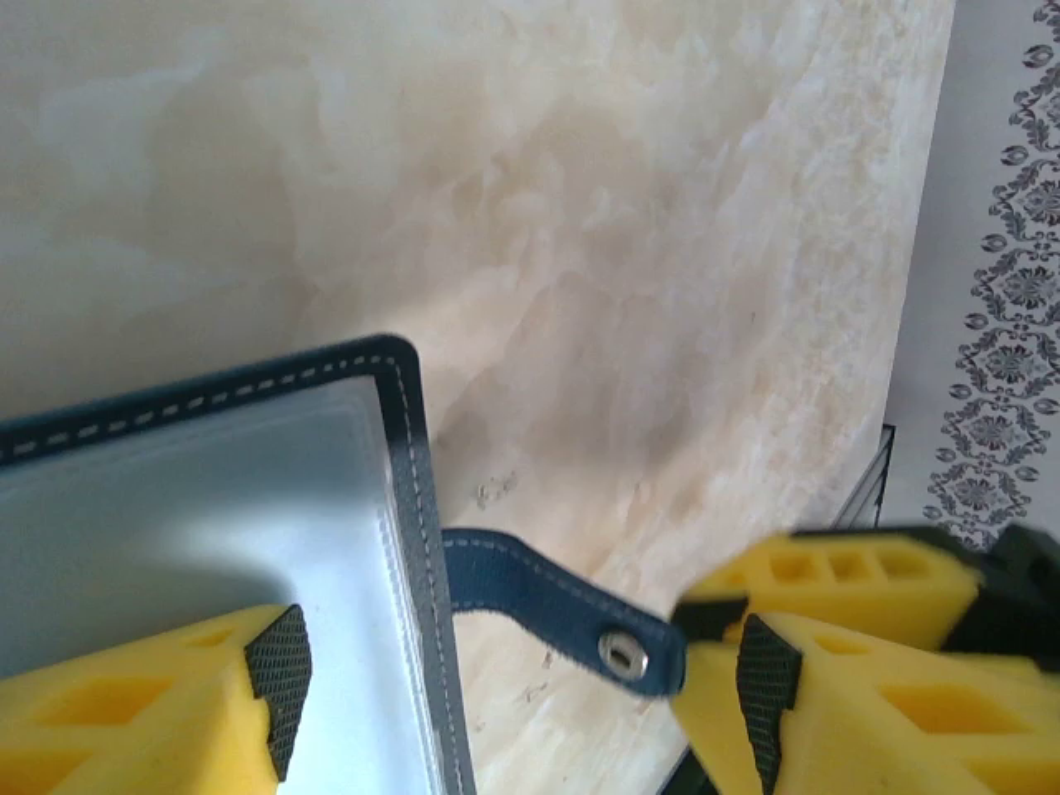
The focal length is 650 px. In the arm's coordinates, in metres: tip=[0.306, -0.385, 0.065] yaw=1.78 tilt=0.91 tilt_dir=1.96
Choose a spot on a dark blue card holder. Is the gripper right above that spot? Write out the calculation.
Dark blue card holder: at (250, 449)
Where the gripper would land: (425, 589)
Offset right in the picture ≈ -0.021 m
Offset up in the picture ≈ 0.029 m
Picture right, in the arm's axes = (cos(yaw), sin(yaw)) = (cos(1.78), sin(1.78)) = (-0.208, 0.978)
Picture up, in the arm's axes = (-sin(yaw), cos(yaw)) = (-0.978, -0.208)
Move = offset right * picture right + offset up * picture up = -0.021 * (-0.208, 0.978) + 0.029 * (-0.978, -0.208) = (-0.024, -0.027) m
New position = tip + move = (0.306, -0.385) + (-0.024, -0.027) = (0.282, -0.412) m
Length of the move = sqrt((-0.024)^2 + (-0.027)^2) = 0.036 m
Lined up (within 0.02 m)? 0.036 >= 0.02, so no
